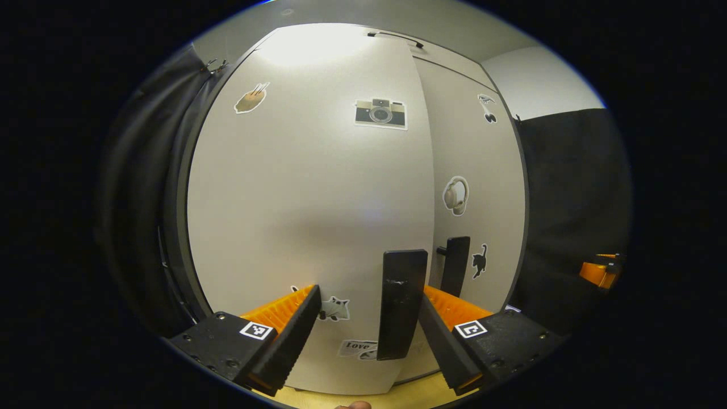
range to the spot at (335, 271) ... 14 centimeters
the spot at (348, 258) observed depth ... 14 centimeters
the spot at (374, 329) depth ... 14 centimeters
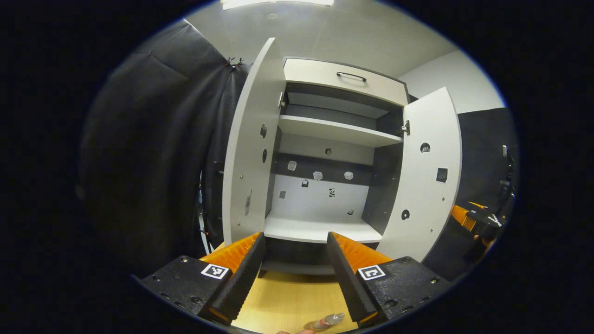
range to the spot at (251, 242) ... 12 centimeters
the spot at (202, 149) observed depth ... 61 centimeters
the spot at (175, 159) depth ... 46 centimeters
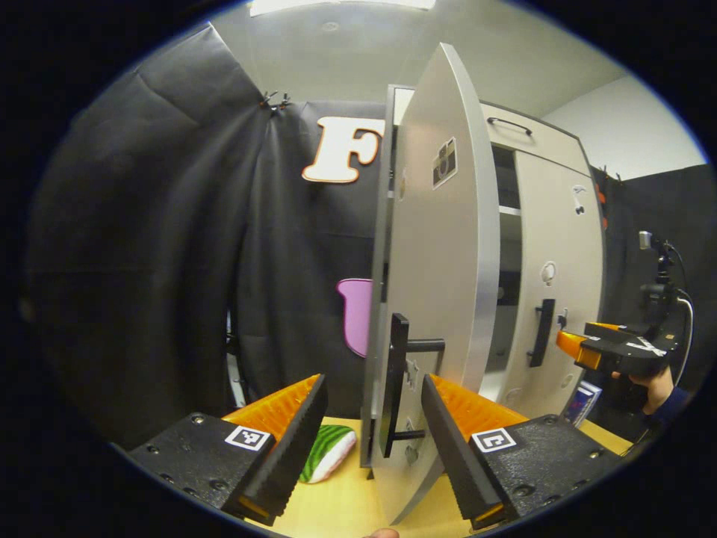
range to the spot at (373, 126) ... 63 centimeters
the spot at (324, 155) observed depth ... 65 centimeters
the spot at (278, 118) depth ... 65 centimeters
